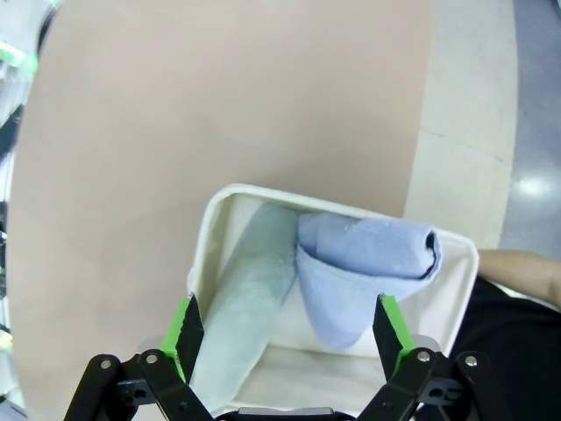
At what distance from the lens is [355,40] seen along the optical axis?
0.393m

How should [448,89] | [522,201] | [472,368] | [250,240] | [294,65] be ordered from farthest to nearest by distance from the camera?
[522,201], [448,89], [294,65], [250,240], [472,368]

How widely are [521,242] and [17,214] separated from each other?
2.051 m

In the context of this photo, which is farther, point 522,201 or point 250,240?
point 522,201

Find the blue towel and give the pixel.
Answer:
[359, 262]

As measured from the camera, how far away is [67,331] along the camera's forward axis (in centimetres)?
39.7

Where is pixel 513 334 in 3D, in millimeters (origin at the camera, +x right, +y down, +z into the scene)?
(329, 166, 347)

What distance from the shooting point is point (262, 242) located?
0.348m

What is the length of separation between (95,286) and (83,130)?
221mm

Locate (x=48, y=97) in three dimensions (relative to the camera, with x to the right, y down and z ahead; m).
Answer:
(-0.348, -0.179, 0.361)

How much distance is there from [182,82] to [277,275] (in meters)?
0.274

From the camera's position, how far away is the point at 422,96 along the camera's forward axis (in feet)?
1.338

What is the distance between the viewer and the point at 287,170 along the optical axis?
403 millimetres

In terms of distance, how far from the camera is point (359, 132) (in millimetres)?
406

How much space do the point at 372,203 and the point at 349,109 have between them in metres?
0.131

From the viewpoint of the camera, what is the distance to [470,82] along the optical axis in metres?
1.298

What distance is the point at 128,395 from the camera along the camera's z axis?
8.7 centimetres

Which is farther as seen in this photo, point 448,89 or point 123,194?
point 448,89
